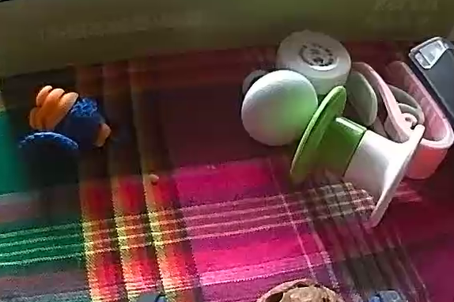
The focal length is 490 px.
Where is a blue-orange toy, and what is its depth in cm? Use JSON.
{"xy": [67, 121], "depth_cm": 14.1}
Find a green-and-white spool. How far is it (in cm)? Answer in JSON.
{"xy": [348, 149], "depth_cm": 14.1}
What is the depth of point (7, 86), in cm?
16.6
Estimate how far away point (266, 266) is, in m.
0.140
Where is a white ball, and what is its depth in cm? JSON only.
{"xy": [278, 115], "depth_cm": 15.3}
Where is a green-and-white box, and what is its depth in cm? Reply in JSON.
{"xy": [237, 14], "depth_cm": 17.6}
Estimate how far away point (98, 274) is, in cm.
13.0
